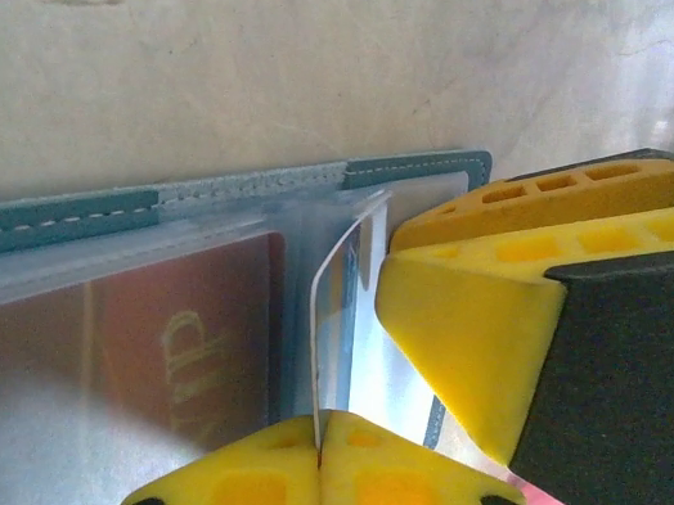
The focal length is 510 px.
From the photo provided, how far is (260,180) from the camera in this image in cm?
9.0

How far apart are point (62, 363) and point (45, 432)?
0.011 meters

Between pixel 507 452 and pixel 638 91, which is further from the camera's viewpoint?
pixel 638 91

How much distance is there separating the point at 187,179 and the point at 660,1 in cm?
24.7

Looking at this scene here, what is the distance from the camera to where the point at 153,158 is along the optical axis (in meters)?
0.075

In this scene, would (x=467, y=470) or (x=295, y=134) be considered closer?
(x=467, y=470)

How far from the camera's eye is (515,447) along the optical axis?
84 mm

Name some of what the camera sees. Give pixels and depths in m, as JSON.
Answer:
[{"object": "red card", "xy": [104, 341], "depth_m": 0.072}, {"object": "thin credit card", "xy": [340, 296], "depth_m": 0.111}]

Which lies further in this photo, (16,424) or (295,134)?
(295,134)

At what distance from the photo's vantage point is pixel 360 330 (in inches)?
4.84

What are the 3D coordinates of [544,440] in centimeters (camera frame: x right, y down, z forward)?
(3.3, 3.0, 8.2)

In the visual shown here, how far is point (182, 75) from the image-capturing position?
0.074 metres

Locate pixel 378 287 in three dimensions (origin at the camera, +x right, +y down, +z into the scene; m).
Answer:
(0.008, 0.007, 0.104)

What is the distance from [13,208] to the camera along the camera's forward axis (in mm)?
61

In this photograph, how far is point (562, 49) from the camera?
0.555 ft

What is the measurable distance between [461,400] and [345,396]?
4.4 centimetres

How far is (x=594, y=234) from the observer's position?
0.088 meters

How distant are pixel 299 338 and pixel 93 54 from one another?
0.209ft
